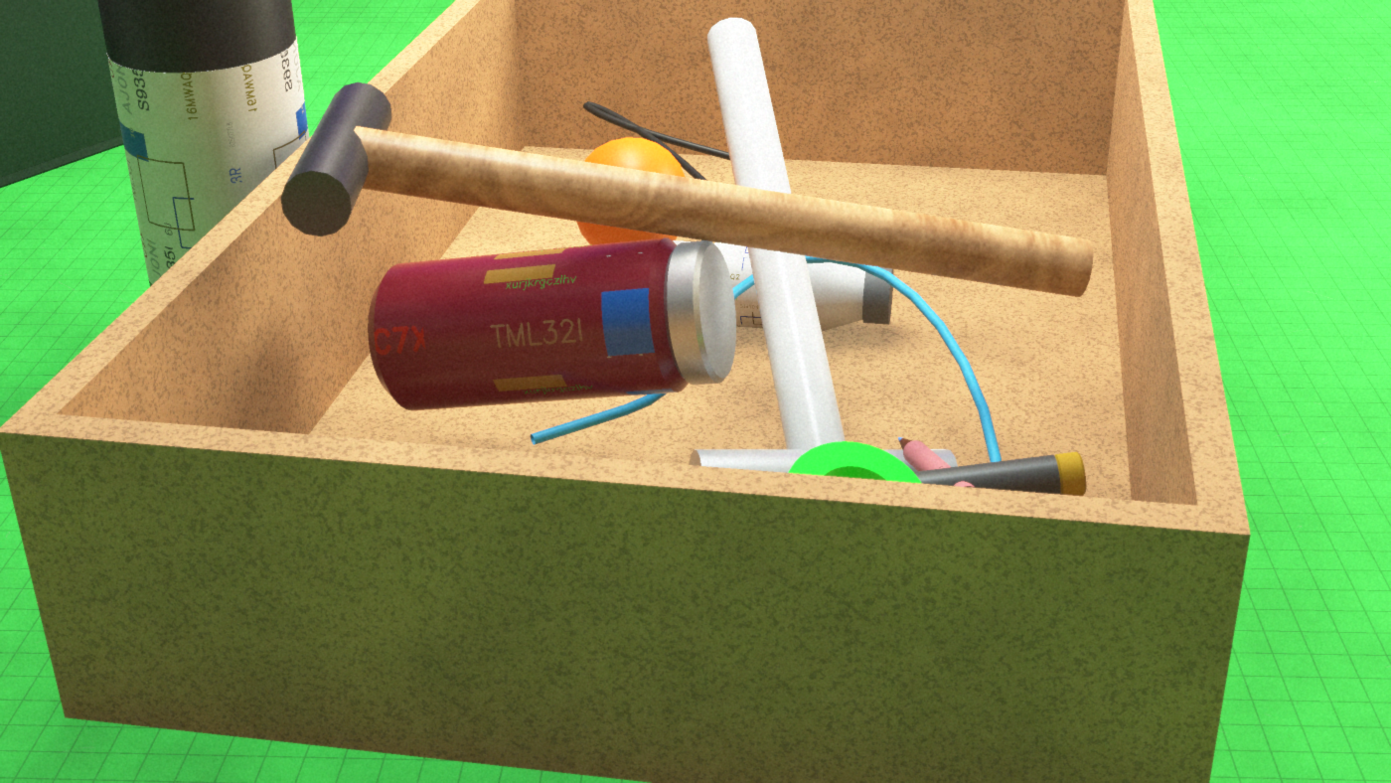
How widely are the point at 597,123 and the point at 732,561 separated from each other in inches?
24.34

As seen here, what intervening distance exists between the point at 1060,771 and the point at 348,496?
247mm

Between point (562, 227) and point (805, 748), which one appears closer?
point (805, 748)

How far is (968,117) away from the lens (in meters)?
1.07

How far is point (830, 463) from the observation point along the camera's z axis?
63.5 centimetres

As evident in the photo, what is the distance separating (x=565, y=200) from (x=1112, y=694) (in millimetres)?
300

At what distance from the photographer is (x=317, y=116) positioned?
3.924 ft

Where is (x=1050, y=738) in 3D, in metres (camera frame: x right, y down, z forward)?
(0.114, 0.111, 0.554)

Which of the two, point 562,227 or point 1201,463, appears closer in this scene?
point 1201,463

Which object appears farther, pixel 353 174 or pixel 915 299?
pixel 915 299

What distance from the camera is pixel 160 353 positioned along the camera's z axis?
651mm

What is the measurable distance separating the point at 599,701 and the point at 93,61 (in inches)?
27.42

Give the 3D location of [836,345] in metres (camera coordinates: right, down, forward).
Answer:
(0.071, -0.023, 0.873)

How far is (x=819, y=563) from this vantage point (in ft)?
1.76

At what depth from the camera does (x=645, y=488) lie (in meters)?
0.54

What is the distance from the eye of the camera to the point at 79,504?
1.900ft

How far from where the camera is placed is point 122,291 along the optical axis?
0.95 m
